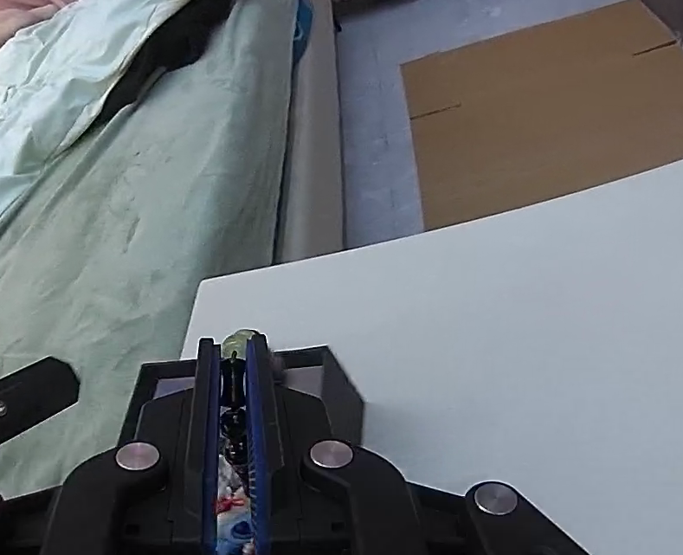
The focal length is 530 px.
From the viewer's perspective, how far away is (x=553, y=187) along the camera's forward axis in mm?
894

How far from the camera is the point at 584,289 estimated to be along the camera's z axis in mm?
268

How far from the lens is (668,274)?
25.0cm

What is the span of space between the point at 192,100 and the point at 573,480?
0.570 metres

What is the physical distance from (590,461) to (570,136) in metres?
0.869

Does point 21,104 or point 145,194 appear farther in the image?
point 21,104

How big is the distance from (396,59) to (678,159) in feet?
2.621

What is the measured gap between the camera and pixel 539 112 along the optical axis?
3.315ft

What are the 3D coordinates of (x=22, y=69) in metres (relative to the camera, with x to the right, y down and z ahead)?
(-0.697, -0.459, 0.963)

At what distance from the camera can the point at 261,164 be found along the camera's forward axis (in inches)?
23.15

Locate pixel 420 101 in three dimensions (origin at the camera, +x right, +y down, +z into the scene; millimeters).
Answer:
(193, -398, 1184)

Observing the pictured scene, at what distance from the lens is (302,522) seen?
74mm

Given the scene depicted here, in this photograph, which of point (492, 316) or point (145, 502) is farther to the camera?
point (492, 316)

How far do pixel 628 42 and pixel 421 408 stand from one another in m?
1.145

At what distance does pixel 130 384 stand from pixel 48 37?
1027 mm

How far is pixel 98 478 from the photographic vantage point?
0.071 meters

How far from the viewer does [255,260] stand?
0.519 m

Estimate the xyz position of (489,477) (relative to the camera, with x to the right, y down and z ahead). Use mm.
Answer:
(72, 93, 231)

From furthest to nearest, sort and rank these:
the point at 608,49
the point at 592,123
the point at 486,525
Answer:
1. the point at 608,49
2. the point at 592,123
3. the point at 486,525

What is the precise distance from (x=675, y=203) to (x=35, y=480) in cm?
45.4

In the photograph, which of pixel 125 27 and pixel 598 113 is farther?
pixel 598 113

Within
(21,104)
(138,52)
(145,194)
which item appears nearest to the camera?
(145,194)

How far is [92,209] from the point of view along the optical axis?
0.523 metres
